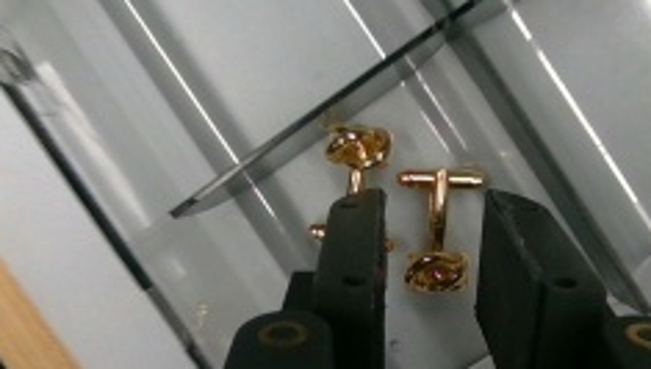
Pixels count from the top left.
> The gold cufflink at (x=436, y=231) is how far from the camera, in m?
0.125 m
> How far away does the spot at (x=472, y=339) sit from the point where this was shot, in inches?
5.0 in
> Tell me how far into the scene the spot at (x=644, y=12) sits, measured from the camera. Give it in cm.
11.7 cm
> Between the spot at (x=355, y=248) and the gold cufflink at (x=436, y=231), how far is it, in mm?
47 mm
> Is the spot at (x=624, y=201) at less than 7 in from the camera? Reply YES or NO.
YES
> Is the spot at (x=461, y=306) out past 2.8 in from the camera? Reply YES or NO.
YES
